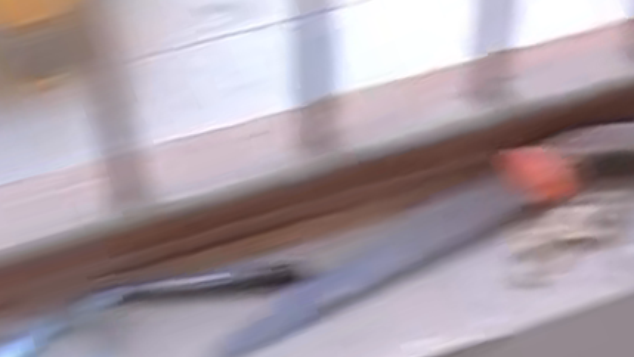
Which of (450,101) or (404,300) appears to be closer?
(404,300)

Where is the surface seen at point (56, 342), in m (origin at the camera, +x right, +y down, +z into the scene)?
(-0.157, 0.099, 0.626)

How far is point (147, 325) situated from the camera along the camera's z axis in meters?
0.625

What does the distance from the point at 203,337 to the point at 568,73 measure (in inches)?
13.03

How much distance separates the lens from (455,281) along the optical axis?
658mm

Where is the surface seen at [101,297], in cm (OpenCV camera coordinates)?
(-13.0, 7.2, 62.6)

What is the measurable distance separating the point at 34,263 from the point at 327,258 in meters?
0.179

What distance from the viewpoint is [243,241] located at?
652 millimetres

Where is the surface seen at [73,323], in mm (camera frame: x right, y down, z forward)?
(-148, 88, 628)

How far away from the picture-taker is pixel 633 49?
77.2 cm

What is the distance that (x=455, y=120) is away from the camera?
0.718 metres

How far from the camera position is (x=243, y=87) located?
67.8 cm

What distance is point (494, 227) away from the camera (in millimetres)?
683

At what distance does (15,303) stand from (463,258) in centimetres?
27.9

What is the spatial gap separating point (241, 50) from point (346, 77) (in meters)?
0.071

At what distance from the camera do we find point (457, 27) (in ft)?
2.246

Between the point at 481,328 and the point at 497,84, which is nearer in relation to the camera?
the point at 481,328

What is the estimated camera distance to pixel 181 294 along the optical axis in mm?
637

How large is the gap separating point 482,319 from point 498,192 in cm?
9.4

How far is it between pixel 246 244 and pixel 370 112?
0.408 ft

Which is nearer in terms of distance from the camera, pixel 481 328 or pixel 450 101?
pixel 481 328
